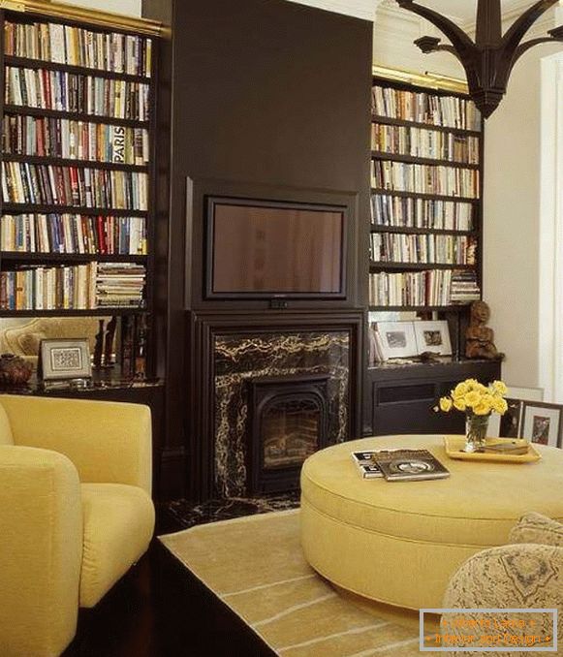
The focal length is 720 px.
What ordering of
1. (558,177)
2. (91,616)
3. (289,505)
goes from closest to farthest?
(91,616) < (289,505) < (558,177)

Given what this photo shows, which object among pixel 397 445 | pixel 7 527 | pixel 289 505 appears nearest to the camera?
pixel 7 527

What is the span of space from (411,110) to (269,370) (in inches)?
84.6

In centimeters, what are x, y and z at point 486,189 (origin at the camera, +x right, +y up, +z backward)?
(150, 102, -525)

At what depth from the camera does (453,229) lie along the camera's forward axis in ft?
17.0

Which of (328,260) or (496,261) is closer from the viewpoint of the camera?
(328,260)

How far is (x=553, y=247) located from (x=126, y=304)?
2926 mm

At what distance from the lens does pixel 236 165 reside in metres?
4.03

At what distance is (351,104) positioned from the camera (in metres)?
4.40

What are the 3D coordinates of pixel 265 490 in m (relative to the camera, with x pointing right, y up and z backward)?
(-0.09, -0.92, -4.09)

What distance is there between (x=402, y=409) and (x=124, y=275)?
2005 millimetres

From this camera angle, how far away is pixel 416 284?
502 cm

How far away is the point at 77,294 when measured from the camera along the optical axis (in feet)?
12.6

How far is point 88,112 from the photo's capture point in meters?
3.84

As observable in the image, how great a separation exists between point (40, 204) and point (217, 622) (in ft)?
7.75

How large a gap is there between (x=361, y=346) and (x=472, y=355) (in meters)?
1.08

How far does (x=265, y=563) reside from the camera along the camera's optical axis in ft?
9.37

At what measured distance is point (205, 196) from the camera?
12.9 ft

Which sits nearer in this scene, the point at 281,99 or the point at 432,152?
the point at 281,99

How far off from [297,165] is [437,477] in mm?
2287

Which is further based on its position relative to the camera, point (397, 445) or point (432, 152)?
point (432, 152)

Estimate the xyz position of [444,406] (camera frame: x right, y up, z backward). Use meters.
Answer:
(0.67, -0.32, -2.94)

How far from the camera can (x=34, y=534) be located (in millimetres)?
1955
